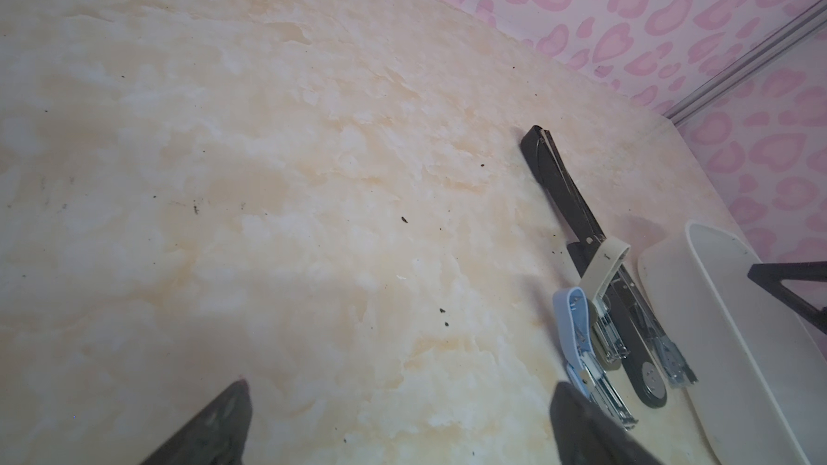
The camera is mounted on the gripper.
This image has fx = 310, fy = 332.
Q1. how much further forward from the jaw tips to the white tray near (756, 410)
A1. 95 millimetres

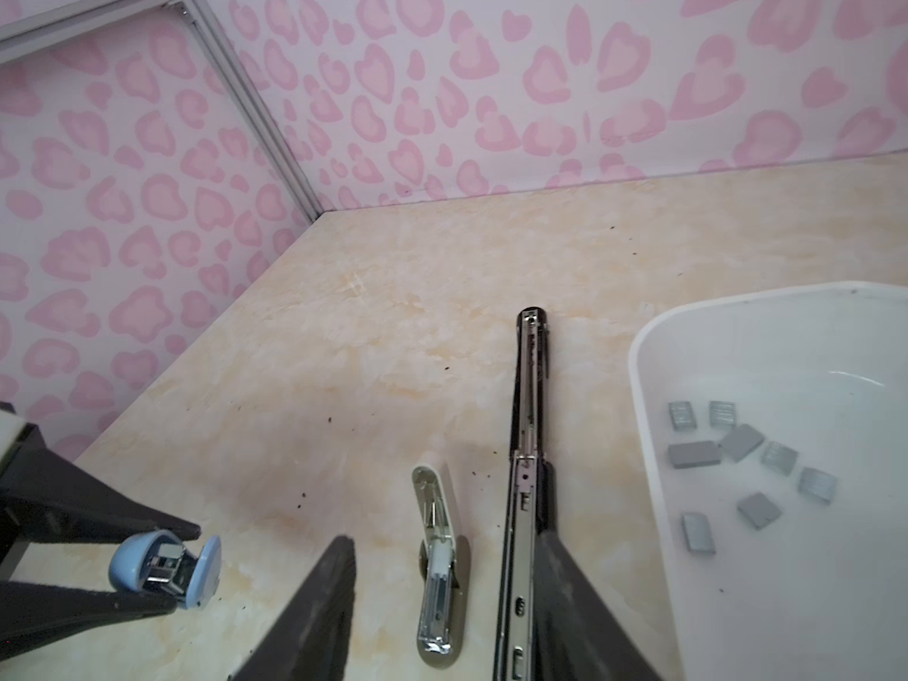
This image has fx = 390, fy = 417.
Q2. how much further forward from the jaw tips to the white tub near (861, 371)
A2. 145 millimetres

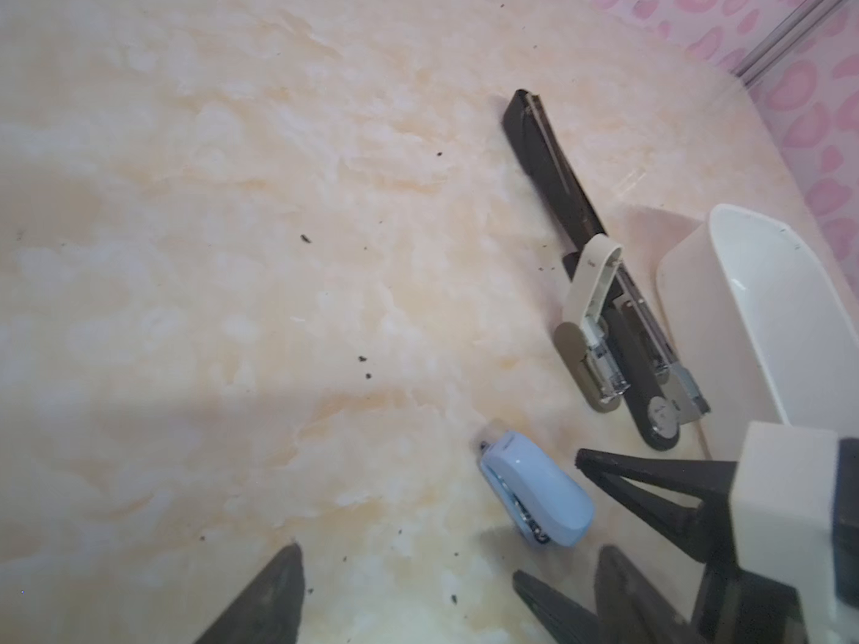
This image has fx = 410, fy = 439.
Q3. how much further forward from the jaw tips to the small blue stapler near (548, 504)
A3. 84 millimetres

